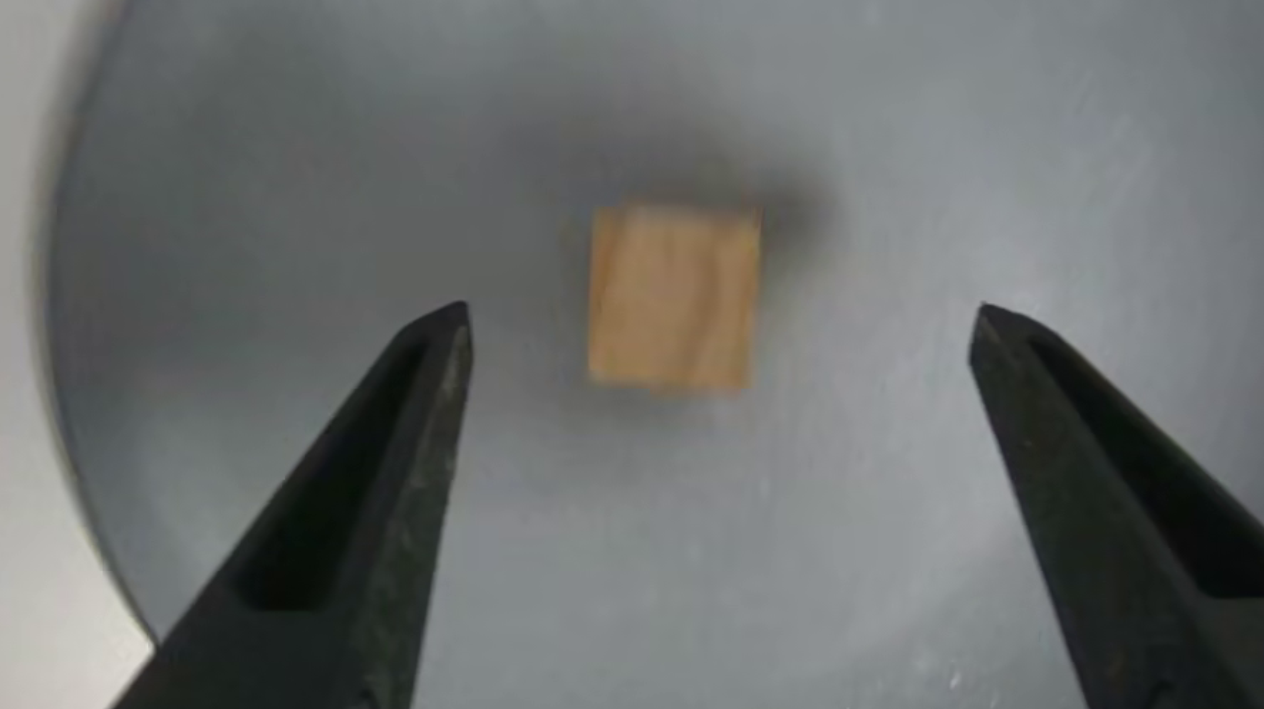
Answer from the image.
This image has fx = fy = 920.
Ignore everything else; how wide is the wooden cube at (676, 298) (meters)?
Just about 0.029m.
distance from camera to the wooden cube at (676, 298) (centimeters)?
Somewhere near 15.9cm.
